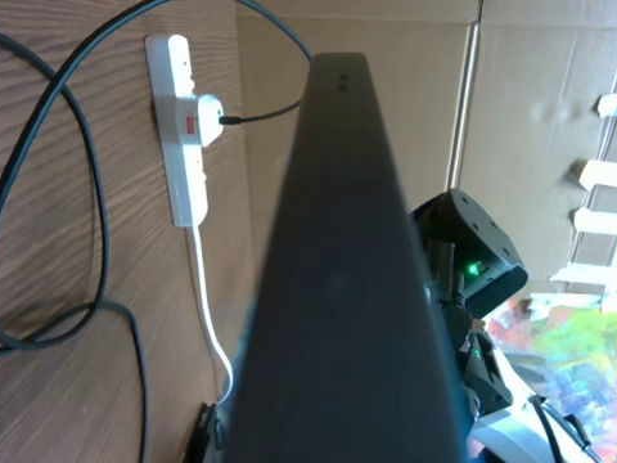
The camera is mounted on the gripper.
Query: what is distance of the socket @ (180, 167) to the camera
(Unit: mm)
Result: 470
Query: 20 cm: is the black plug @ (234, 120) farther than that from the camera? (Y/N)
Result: Y.
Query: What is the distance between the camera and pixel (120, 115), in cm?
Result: 37.6
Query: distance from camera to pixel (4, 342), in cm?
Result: 22.3
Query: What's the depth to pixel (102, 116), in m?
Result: 0.347
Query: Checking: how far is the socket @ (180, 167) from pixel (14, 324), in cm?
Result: 24.7
